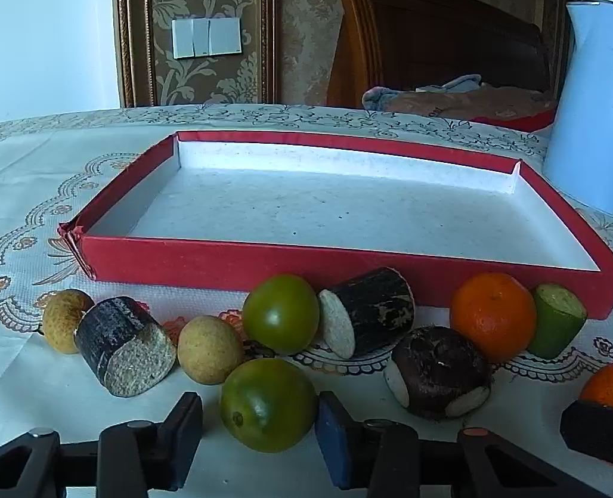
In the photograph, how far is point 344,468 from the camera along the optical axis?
97mm

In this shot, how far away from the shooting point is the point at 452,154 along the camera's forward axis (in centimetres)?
38.0

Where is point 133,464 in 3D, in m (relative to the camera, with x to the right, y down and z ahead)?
(-0.033, 0.042, 0.075)

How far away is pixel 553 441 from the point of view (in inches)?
6.14

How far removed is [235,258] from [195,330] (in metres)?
0.053

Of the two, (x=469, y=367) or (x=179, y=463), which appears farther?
(x=469, y=367)

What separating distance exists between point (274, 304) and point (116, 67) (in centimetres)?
82.9

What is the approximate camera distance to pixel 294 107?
24.80 inches

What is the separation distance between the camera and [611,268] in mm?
234

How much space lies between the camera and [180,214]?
30.7 cm

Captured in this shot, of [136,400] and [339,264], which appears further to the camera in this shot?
[339,264]

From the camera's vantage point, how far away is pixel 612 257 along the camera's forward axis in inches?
9.20

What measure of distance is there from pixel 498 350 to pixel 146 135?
441 mm

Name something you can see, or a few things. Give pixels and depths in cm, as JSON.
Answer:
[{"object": "round green fruit", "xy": [268, 404], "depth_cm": 13.3}, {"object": "white floor", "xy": [213, 209], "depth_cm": 31.7}]

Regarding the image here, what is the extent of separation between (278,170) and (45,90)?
0.686m

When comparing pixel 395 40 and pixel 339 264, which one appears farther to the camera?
pixel 395 40

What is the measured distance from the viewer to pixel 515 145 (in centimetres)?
57.6

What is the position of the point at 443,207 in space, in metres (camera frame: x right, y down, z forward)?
(0.109, -0.034, 0.343)
